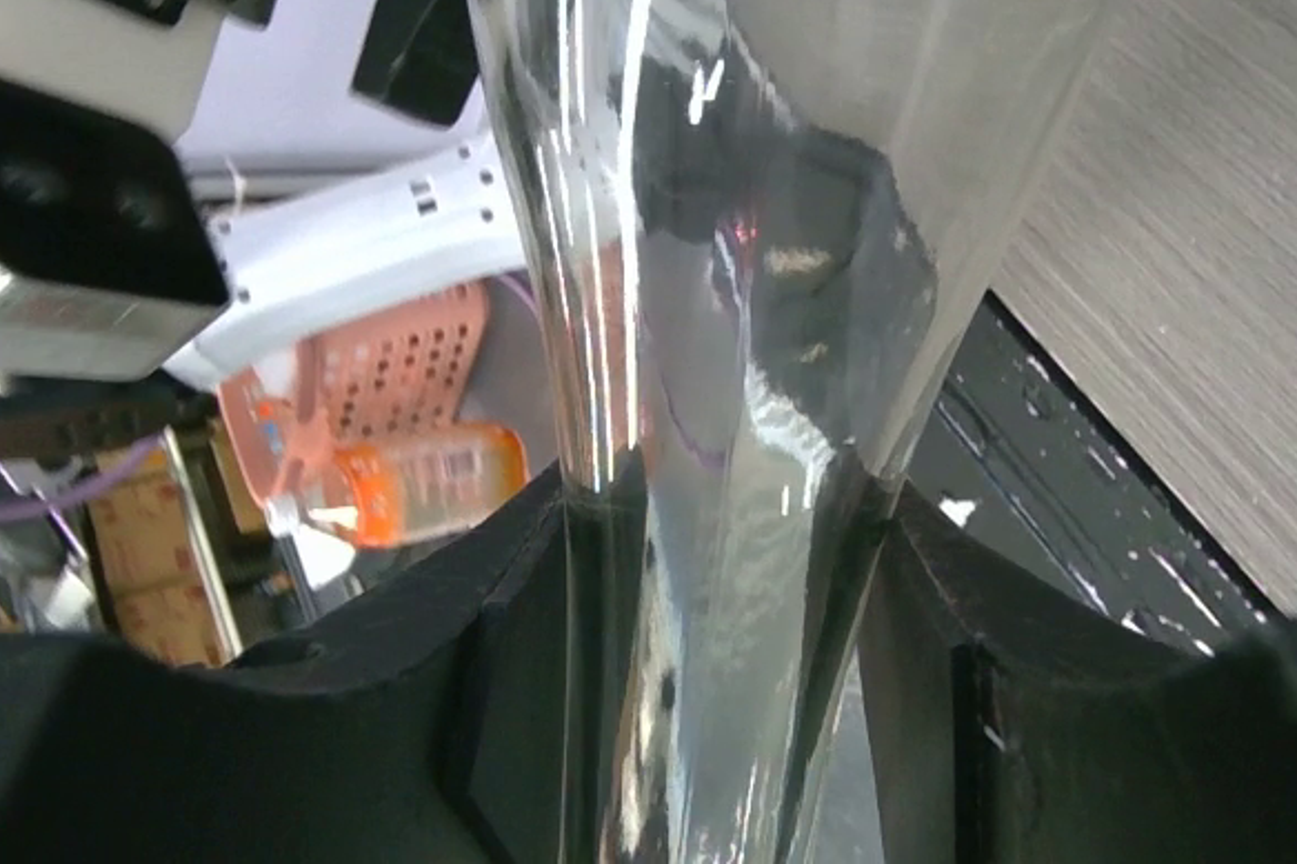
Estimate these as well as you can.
### Before I do anything, I need to know how wide the bottle is.
0.082 m

### So how long's the bottle?
0.199 m

